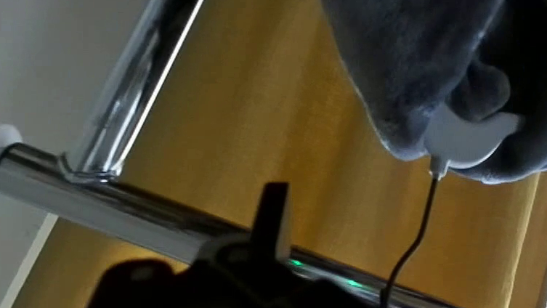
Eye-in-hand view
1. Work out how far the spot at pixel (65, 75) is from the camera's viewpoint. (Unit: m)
1.188 metres.
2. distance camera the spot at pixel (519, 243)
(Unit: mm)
1062 millimetres.
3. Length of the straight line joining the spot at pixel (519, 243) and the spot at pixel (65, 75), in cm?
101.9 centimetres.
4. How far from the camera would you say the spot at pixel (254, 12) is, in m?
1.216 metres.
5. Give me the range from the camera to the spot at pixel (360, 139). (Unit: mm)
1149 millimetres.
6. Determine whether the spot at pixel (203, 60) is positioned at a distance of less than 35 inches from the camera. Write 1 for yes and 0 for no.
0
